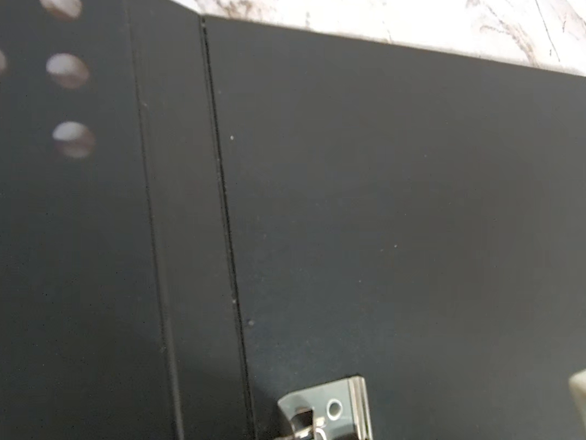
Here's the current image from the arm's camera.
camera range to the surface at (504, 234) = 15.6 centimetres
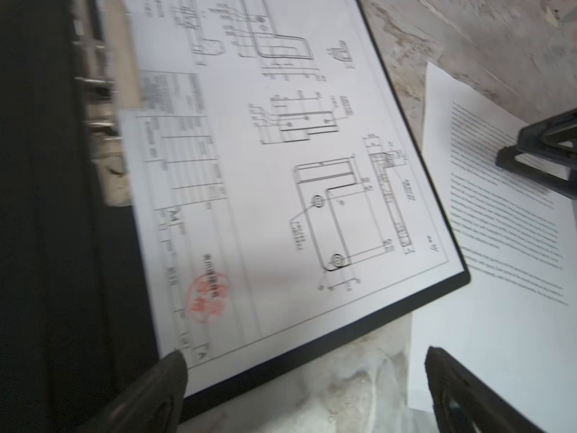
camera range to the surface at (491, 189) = 22.1 centimetres
